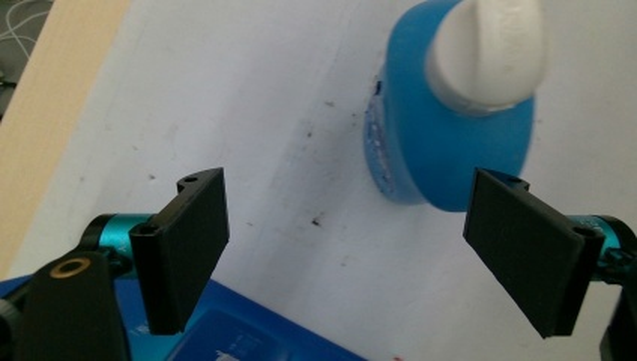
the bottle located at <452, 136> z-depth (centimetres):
11.5
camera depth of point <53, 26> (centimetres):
33.2
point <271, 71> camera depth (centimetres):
29.0
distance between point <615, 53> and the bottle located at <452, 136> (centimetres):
26.3
